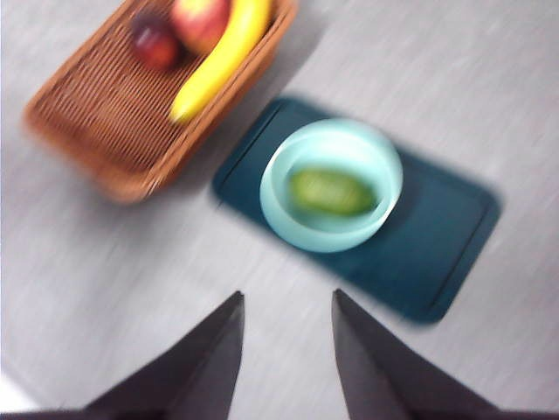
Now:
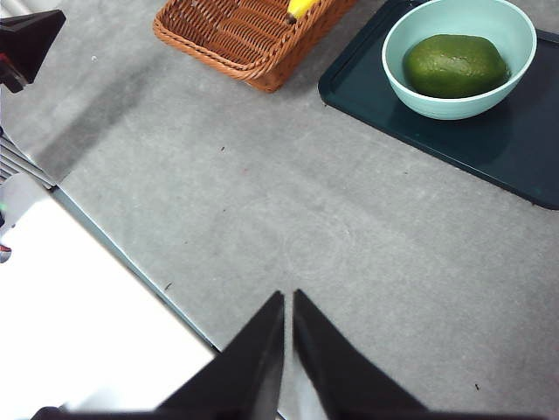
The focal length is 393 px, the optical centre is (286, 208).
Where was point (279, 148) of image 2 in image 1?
[173, 254]
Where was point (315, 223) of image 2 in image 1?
hidden
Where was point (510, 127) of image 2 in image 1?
[382, 244]
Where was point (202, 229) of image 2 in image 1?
[93, 347]
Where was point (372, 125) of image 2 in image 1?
[263, 233]
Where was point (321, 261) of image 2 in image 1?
hidden
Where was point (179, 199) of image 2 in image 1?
[67, 311]
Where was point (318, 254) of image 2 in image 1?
hidden
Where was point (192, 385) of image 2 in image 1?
on the gripper
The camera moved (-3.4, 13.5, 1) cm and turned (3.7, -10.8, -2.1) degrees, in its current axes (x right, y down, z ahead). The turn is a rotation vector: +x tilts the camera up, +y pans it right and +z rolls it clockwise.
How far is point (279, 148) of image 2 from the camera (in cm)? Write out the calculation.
In image 1: (173, 254)
Lens distortion: small
Without the rotation = (173, 254) rotated by (-3.7, 10.8, 2.1) degrees = (247, 275)
Parallax in y = 275 − 148 = 127 px
Pixels from centre = 275 − 208 = 67 px
Depth = (focal length × move down − pixels from centre × move ahead) ÷ parallax = (393 × 13.5 − 67 × 1) ÷ 127 = (5305.5 − 67) ÷ 127 = 5238.5 ÷ 127 = 41.2 cm
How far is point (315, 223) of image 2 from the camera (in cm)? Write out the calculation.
In image 1: hidden, so can't triangulate
Depth ≈ 36.3 cm
